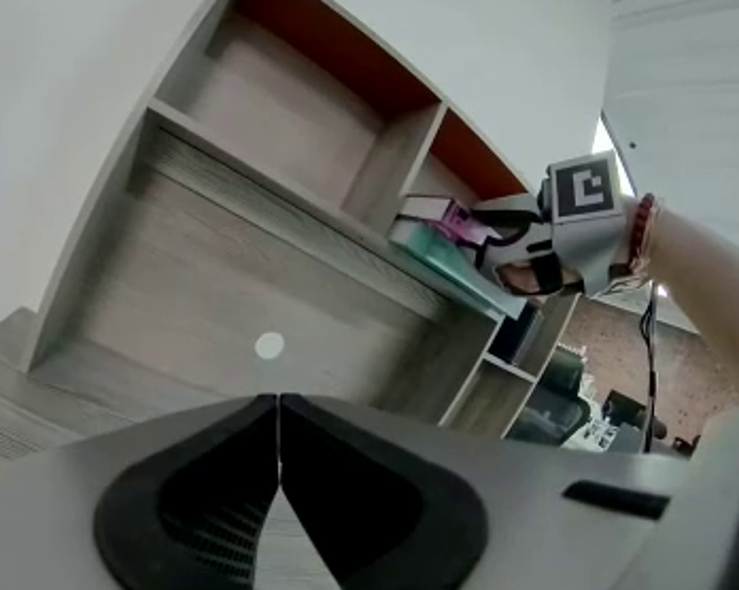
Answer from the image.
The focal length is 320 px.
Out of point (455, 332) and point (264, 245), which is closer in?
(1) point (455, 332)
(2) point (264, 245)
(2) point (264, 245)

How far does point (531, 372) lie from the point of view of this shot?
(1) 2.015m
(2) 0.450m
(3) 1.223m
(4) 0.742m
(4) 0.742m

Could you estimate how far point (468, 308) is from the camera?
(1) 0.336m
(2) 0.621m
(2) 0.621m

